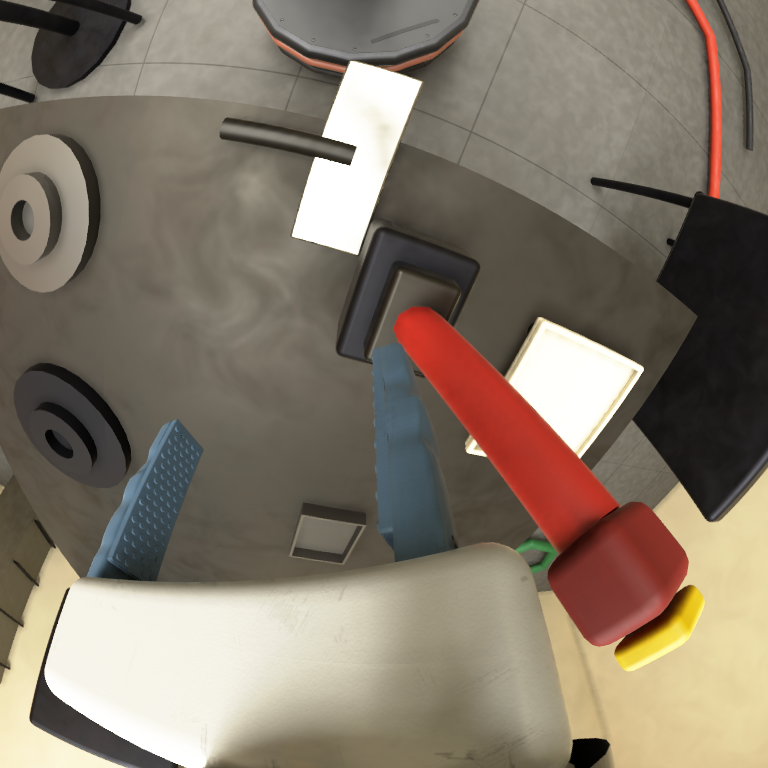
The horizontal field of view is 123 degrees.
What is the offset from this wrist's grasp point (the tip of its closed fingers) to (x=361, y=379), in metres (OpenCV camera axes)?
(-0.018, 0.001, 0.164)

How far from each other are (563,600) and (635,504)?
4.1cm

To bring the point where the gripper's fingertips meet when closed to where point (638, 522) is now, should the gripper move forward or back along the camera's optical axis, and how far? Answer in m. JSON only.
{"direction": "back", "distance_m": 0.050}

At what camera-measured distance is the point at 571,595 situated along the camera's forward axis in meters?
0.09

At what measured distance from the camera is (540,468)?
0.371 ft

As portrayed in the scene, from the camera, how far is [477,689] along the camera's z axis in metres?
0.03

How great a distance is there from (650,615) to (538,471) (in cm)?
6.3

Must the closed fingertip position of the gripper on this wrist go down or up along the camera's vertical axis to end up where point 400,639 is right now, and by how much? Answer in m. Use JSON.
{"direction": "down", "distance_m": 0.041}

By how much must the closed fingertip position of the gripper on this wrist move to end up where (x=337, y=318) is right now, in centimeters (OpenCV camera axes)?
(-3.4, -4.6, 13.2)

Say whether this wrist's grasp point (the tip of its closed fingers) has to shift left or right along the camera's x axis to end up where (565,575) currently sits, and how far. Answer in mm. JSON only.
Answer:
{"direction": "right", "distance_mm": 58}

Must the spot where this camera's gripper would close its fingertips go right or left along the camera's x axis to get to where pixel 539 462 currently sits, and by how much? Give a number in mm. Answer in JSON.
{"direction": "right", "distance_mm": 56}

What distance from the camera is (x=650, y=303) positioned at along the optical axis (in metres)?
0.27

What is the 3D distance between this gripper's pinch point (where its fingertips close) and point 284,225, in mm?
154

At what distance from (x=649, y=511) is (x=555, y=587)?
42 millimetres

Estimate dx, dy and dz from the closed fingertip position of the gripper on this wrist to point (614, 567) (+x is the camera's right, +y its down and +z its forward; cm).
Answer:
(6.7, 5.6, -6.0)

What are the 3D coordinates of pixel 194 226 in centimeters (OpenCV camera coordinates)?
(-13.8, -11.4, 21.7)

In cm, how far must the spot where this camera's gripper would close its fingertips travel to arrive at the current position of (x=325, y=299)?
14.2

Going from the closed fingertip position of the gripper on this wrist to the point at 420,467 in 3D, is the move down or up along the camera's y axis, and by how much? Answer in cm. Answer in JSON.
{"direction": "down", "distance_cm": 2.3}

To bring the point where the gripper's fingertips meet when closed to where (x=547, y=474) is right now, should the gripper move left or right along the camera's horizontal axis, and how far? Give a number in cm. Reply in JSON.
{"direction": "right", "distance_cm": 5.7}

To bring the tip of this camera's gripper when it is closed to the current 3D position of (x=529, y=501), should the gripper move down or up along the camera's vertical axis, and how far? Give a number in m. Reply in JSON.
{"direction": "down", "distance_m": 0.046}
